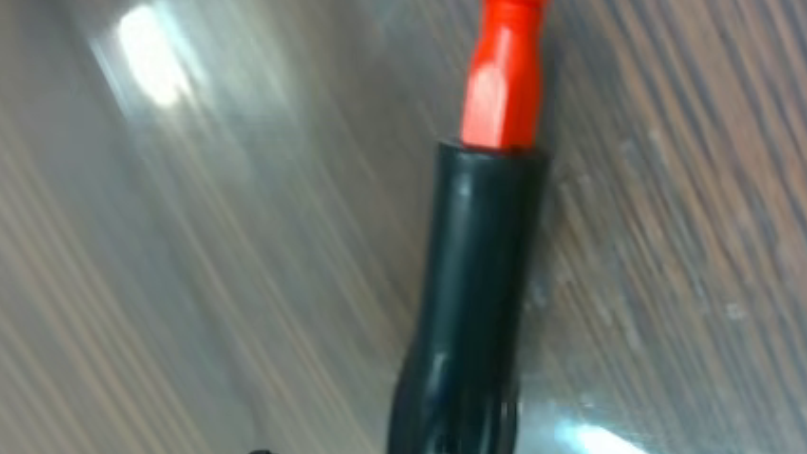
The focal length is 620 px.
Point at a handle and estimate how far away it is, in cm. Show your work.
Pixel: (454, 397)
Edge pixels: (413, 341), (513, 352)
Apparent span = sqrt((513 - 413)**2 + (352 - 341)**2) = 101 px
Actual span ~ 1.8 cm
Distance = focal length * actual span / apparent span = 620 * 1.8 / 101 = 11.0 cm
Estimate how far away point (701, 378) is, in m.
0.112
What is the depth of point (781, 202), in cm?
9.8
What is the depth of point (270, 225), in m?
0.132
